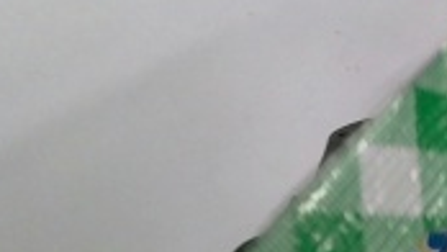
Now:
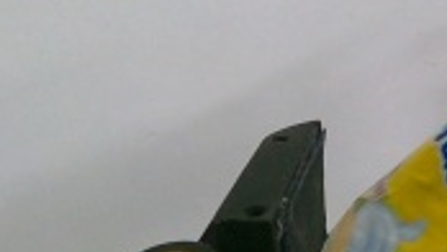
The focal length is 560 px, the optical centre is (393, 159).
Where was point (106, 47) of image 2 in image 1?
out of view
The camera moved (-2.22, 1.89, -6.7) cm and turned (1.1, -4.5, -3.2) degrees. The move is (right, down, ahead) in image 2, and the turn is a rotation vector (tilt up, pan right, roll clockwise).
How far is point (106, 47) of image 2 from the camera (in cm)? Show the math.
In image 1: out of view, so can't triangulate
Depth ≈ 30.9 cm
